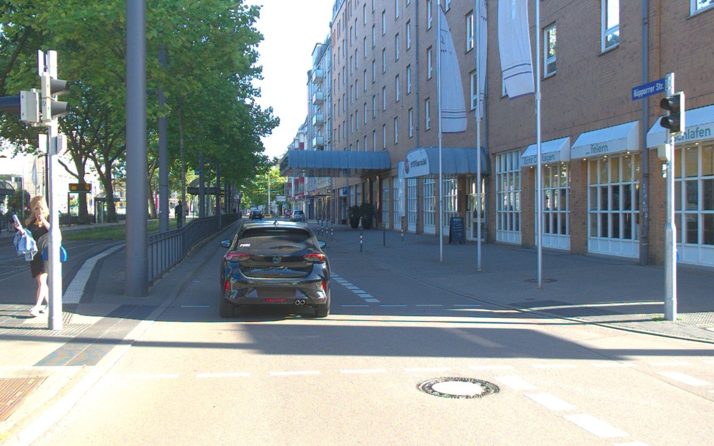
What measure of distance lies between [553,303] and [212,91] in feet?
63.4

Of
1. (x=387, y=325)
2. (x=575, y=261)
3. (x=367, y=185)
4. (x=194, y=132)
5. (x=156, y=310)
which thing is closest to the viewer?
(x=387, y=325)

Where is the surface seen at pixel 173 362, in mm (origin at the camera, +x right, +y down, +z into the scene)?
(-1905, 1380, 6839)

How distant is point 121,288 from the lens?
41.0 ft

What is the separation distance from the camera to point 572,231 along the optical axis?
70.4 ft

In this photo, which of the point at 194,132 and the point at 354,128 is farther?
the point at 354,128

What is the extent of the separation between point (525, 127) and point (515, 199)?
300 cm

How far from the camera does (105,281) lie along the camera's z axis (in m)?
13.3

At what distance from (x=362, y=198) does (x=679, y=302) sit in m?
49.5

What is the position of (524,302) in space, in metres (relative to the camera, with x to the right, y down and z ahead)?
(3.05, 1.38, 11.82)

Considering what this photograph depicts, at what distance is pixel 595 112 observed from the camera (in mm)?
20058

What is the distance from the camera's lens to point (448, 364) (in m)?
6.99

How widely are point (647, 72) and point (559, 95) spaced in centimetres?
516

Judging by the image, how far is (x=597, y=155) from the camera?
65.5 feet

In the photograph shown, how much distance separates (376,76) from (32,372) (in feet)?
165

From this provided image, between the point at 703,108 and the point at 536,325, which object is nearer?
the point at 536,325

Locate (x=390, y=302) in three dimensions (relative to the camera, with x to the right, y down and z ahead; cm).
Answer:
(61, 139, 1195)

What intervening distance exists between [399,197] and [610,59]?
27.9 m

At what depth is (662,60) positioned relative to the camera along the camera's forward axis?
16.9m

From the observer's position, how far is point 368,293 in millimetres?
13156

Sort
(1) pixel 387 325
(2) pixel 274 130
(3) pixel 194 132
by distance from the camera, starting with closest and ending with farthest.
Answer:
(1) pixel 387 325, (3) pixel 194 132, (2) pixel 274 130

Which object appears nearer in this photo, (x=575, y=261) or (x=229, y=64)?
(x=229, y=64)

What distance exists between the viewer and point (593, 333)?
8966mm
